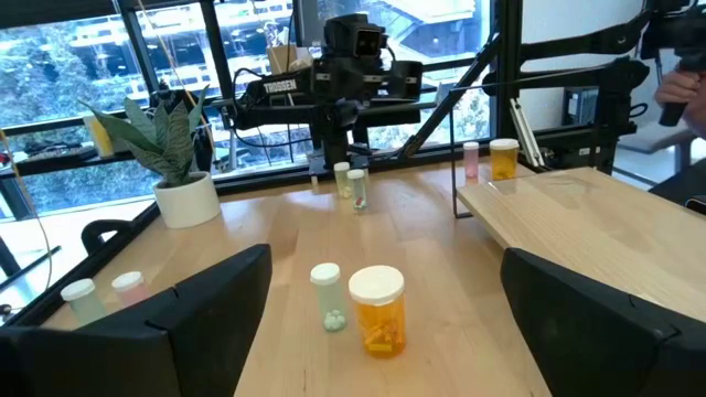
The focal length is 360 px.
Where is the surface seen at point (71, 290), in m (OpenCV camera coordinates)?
(-0.286, 0.089, 0.354)

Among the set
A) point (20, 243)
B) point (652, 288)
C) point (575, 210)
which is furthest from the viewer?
point (20, 243)

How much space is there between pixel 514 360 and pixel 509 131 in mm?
587

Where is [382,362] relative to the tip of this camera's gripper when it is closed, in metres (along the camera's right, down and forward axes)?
(0.012, 0.116, 0.190)

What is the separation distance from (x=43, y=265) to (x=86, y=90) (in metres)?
1.437

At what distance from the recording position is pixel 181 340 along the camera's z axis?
0.206 ft

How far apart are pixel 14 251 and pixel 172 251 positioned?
11.441 feet

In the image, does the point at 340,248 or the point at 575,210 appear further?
the point at 340,248

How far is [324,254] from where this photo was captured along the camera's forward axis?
18.66 inches

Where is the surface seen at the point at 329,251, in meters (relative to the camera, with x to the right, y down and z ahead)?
(-0.036, 0.067, 0.478)

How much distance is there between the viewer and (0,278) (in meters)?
2.522

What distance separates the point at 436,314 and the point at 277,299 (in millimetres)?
174

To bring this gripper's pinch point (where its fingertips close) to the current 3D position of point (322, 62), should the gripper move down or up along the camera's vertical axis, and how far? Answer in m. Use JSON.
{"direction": "up", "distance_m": 0.243}

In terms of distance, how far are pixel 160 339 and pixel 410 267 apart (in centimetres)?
38.0

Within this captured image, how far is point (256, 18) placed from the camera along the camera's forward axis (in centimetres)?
264.6

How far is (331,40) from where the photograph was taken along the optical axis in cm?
63.2

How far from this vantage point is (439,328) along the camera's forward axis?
327 millimetres

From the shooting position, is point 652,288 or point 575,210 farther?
point 575,210

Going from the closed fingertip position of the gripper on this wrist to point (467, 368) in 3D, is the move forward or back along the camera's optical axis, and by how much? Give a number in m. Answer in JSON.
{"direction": "forward", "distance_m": 0.173}

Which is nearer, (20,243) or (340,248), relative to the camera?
(340,248)

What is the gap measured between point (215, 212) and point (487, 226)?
0.479 m

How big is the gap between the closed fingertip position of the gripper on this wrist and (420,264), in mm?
325

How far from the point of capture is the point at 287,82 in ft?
2.405

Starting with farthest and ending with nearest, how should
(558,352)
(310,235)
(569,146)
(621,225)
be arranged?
(569,146), (310,235), (621,225), (558,352)

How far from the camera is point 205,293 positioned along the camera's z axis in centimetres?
7.3

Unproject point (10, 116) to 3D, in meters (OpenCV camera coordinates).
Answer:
(-2.725, -0.677, 2.789)

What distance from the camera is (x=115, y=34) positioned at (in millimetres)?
2921
